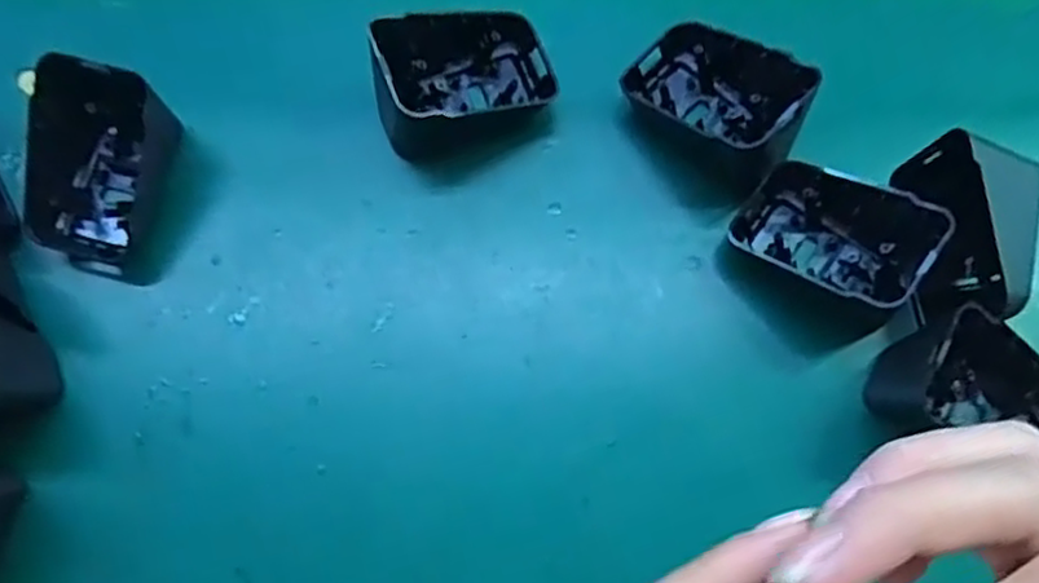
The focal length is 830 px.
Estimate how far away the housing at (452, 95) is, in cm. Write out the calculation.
Edges: (373, 86), (557, 86)
Actual size ≈ 7.1 cm
Apparent size = 557 − 373 = 184 px
Distance = focal length × actual size ÷ apparent size = 830 × 7.1 ÷ 184 = 32.0 cm
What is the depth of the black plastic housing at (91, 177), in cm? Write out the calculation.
Edges: (100, 62), (101, 272)
Actual size ≈ 7.9 cm
Apparent size = √((101 − 100)² + (272 − 62)²) = 210 px
Distance = focal length × actual size ÷ apparent size = 830 × 7.9 ÷ 210 = 31.2 cm
